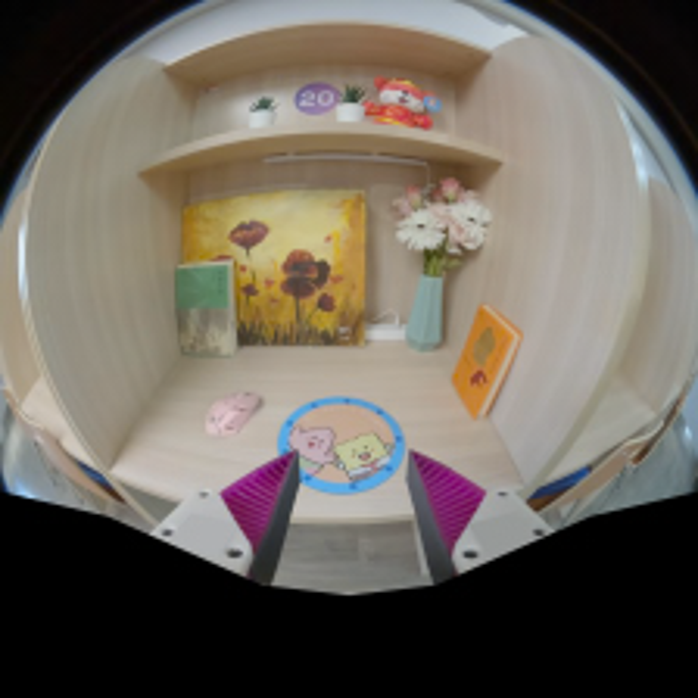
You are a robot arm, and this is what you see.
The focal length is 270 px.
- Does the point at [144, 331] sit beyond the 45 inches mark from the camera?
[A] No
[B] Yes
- A
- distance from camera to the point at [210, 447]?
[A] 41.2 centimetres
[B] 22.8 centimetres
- A
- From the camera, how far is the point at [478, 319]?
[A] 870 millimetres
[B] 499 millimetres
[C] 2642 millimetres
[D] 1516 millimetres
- B
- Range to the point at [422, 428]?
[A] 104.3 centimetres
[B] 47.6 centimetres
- B
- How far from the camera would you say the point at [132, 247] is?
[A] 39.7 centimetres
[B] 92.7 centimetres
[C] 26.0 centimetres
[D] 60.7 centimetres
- A
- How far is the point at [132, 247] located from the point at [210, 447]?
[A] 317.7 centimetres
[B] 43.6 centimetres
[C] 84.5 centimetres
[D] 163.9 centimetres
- B
